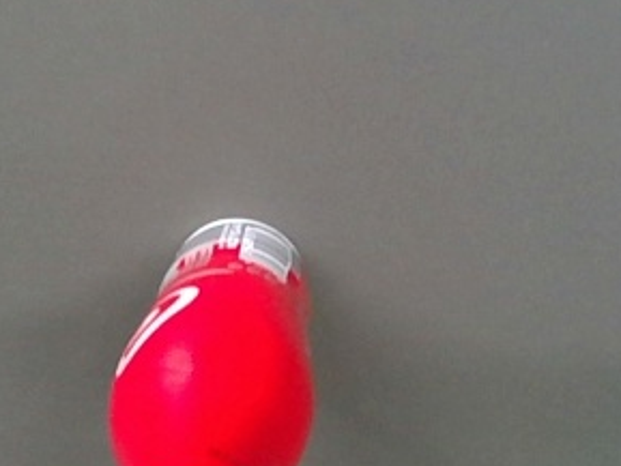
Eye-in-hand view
Tell me how far into the scene point (x=134, y=179) sits, measured from the camera. [inches]
Answer: The depth at point (x=134, y=179) is 12.4 in.
Tell me the distance from the camera to point (x=63, y=50). [inches]
Answer: From the lens, point (x=63, y=50) is about 11.9 in away.
What's the camera's distance to point (x=589, y=432)? [inches]
Answer: The camera sees point (x=589, y=432) at a depth of 13.7 in.
what depth is point (x=501, y=50) at
[inches]
Answer: Seen from the camera, point (x=501, y=50) lies at a depth of 12.2 in.
How far off is point (x=153, y=273) from whoever took this picture? [inches]
Answer: The picture puts point (x=153, y=273) at a depth of 12.7 in.
Point (x=334, y=16) from point (x=542, y=366), distance? [inches]
Answer: A straight line from point (x=334, y=16) to point (x=542, y=366) would be 6.4 in long.
Judging from the image, how far is point (x=134, y=179) from point (x=153, y=273)? [inches]
Answer: Between point (x=134, y=179) and point (x=153, y=273), the distance is 1.5 in.
